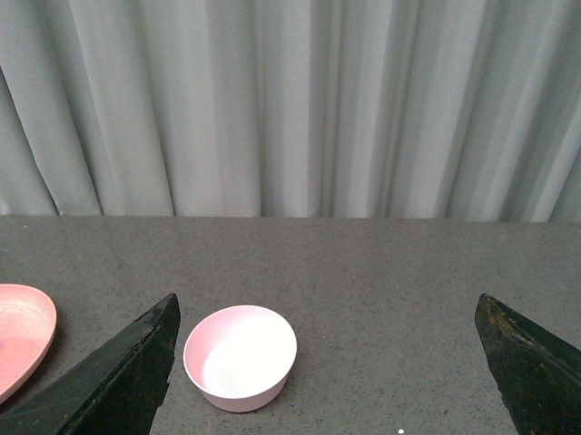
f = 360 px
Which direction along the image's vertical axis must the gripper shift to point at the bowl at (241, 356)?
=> Down
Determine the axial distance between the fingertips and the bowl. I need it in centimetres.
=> 22 centimeters
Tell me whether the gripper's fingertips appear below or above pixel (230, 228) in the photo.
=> Below
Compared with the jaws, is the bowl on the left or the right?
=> Left
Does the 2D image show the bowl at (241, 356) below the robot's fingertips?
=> Yes
